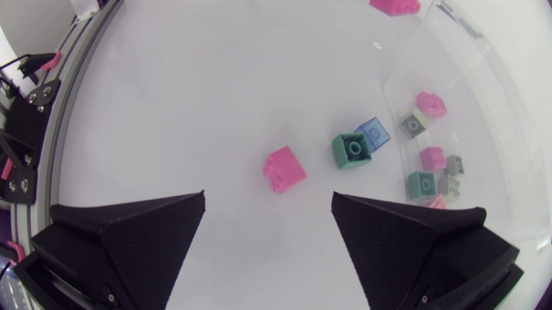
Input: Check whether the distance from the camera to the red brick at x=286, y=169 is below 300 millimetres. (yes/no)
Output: Yes.
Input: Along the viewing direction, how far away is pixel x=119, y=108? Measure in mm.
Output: 185 millimetres.
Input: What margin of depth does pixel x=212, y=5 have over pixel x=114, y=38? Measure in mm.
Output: 59 millimetres.
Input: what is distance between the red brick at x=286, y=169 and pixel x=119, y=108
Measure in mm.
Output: 200 millimetres.
